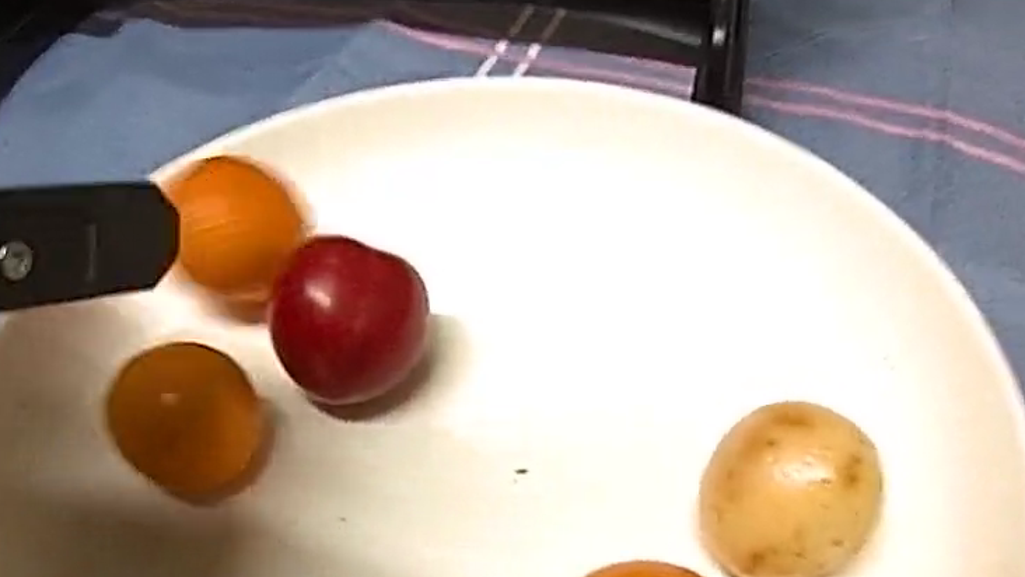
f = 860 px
Comparing how far the red tomato located at <349, 317> and the white plate are from the camera, the nearer is the red tomato.
The distance from the camera to the pale speckled fruit located at <793, 481> comes out to 5.8 inches.
The width across the red tomato located at <349, 317> works out to 1.5 inches.
The distance from the red tomato located at <349, 317> to the white plate located at <636, 266> is 3.3 inches.
